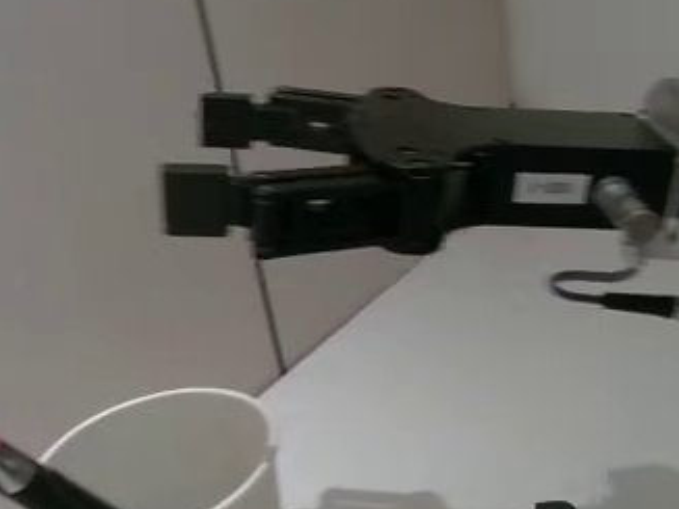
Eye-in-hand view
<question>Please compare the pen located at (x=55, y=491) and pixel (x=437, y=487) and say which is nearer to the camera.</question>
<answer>Pretty sure it's the pen located at (x=55, y=491).</answer>
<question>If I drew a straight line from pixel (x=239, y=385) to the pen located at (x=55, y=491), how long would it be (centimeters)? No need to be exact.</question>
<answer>Close to 26 centimeters.</answer>
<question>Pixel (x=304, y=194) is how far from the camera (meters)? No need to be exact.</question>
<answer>The camera is 0.22 meters from pixel (x=304, y=194).</answer>
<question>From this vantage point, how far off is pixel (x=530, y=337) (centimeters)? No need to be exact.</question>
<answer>About 55 centimeters.</answer>
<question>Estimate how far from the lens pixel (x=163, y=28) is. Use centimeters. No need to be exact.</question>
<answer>Its depth is about 44 centimeters.</answer>
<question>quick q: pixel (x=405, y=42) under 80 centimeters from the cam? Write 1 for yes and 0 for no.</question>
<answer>1</answer>
